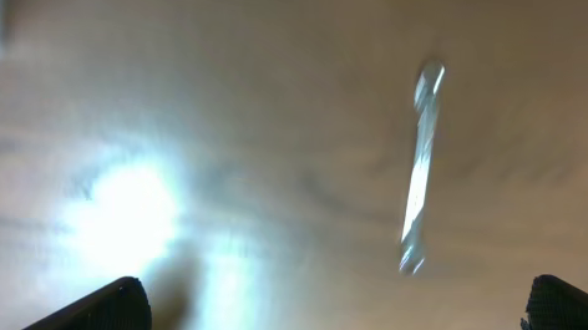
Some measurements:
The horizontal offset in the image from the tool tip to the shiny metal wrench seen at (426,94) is 7.2 centimeters right.
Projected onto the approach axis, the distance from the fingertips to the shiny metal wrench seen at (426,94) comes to 23.1 centimeters.
